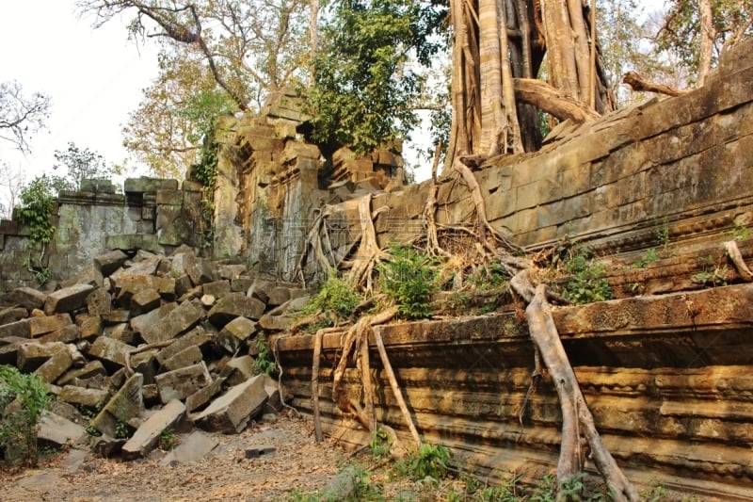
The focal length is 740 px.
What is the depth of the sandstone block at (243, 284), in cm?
878.9
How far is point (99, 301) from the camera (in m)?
8.680
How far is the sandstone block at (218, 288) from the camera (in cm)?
852.3
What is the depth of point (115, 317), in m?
8.469
